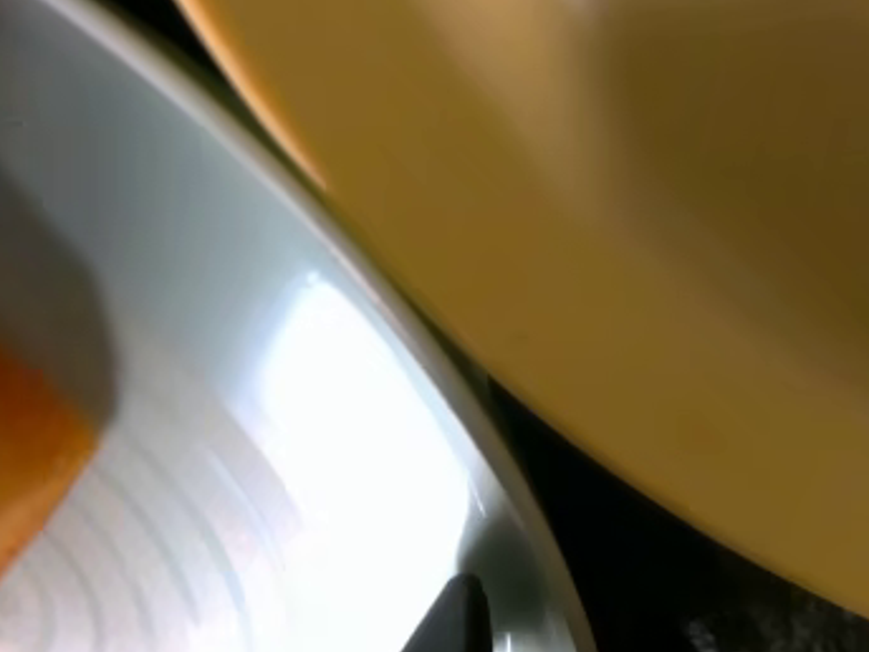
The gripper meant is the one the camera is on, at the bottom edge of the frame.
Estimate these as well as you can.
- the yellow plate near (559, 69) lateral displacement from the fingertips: Right: 0.3 cm.
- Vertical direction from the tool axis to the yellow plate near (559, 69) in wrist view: Up.
